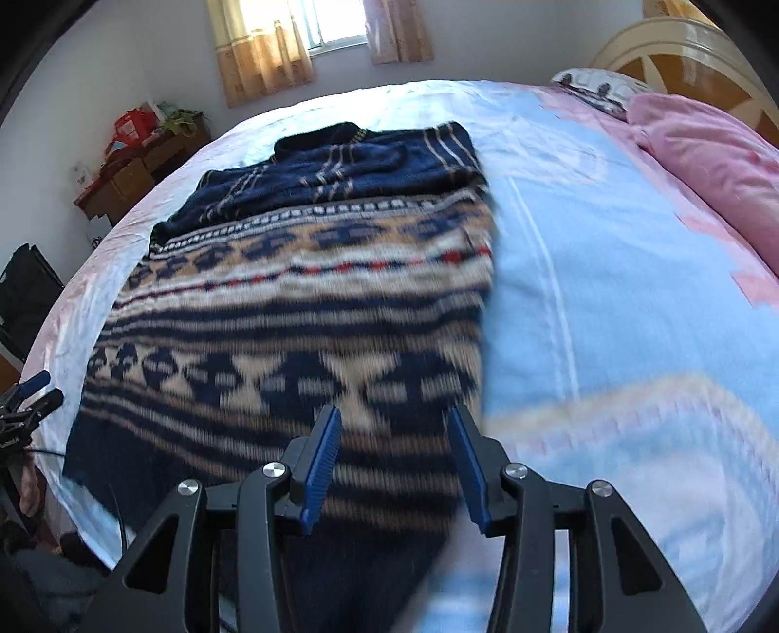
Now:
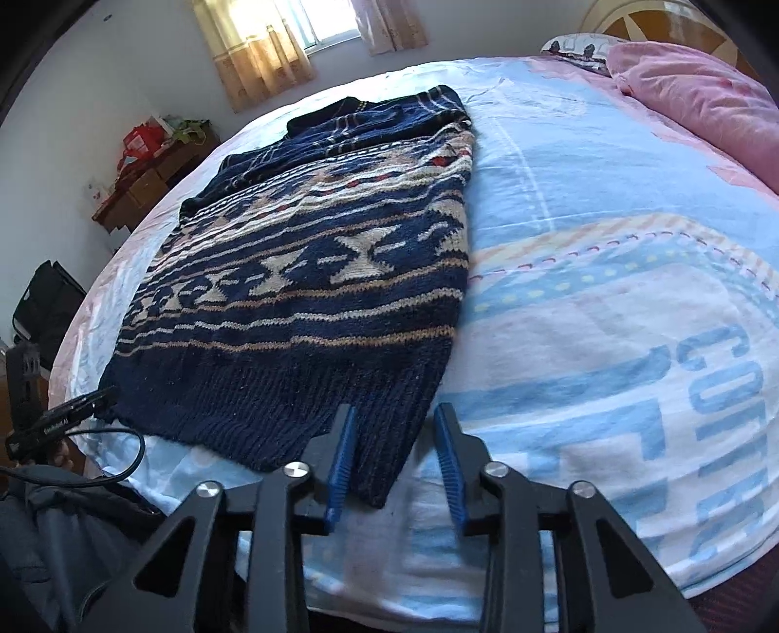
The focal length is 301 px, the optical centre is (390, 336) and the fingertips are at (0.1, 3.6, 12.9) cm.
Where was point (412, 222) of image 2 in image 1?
[415, 361]
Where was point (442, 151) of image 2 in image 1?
[456, 240]
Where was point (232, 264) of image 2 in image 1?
[200, 346]
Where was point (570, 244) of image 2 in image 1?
[589, 416]
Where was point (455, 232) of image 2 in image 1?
[467, 394]
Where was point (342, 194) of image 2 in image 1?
[329, 281]
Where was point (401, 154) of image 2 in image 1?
[403, 227]
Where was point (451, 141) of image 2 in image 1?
[467, 223]
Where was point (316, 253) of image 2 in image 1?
[297, 371]
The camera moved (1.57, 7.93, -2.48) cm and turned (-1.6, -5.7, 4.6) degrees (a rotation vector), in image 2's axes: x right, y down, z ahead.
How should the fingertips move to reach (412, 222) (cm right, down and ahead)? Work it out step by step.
Match in image 1: (415, 361)
Lens distortion: small
With the camera's turn undone = (415, 361) rotated by (1.6, 5.7, -4.6) degrees = (447, 350)
Parallax in y = 350 − 222 = 128 px
Pixels from centre = 350 − 336 = 14 px
Depth = (focal length × move down − pixels from centre × move ahead) ÷ parallax = (301 × 7.93 − 14 × (-2.48)) ÷ 128 = (2386.93 − (-34.72)) ÷ 128 = 2421.65 ÷ 128 = 18.9 cm
Right of the camera ≈ 1.4 cm
Down from the camera ≈ -7.6 cm
From the fingertips = (right, down, depth) − fingertips = (1.4, -7.6, 18.9) − (0.1, 3.6, 12.9) = (1.3, -11.2, 6.0) cm
Between the fingers? no
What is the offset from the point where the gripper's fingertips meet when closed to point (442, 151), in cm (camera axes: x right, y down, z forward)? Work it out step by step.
Match in image 1: (456, 240)
Lens distortion: too large to triangulate
Depth ≈ 21.7 cm
Right of the camera ≈ 4.4 cm
Down from the camera ≈ -15.7 cm
From the fingertips = (right, down, depth) − fingertips = (4.4, -15.7, 21.7) − (0.1, 3.6, 12.9) = (4.3, -19.3, 8.8) cm
Between the fingers? no
